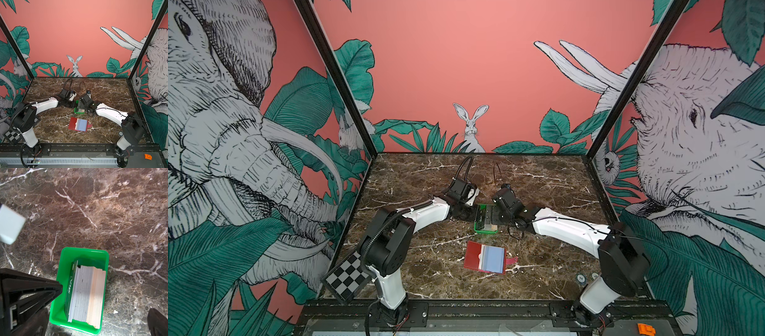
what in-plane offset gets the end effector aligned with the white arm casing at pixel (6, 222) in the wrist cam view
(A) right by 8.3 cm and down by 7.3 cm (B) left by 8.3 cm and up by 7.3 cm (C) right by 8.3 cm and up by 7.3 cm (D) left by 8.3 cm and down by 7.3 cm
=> (B)
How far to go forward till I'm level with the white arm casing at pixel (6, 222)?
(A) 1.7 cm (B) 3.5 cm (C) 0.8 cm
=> (B)
